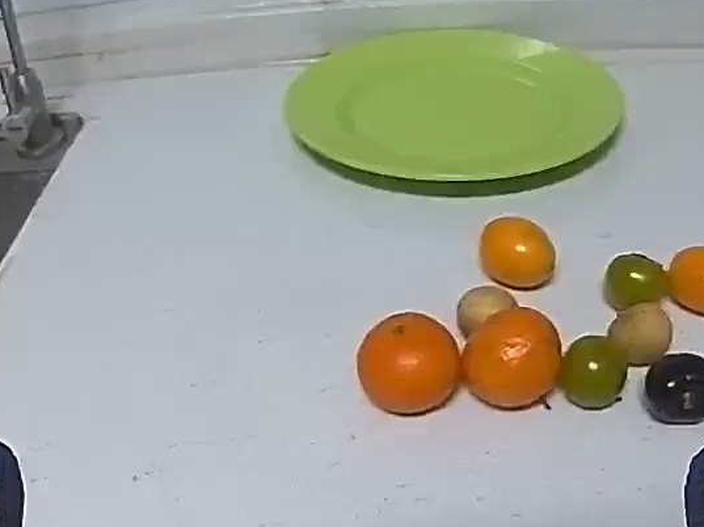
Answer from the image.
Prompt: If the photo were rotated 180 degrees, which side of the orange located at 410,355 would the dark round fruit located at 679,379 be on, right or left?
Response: Left

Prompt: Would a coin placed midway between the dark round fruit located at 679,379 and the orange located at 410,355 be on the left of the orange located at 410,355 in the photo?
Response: No

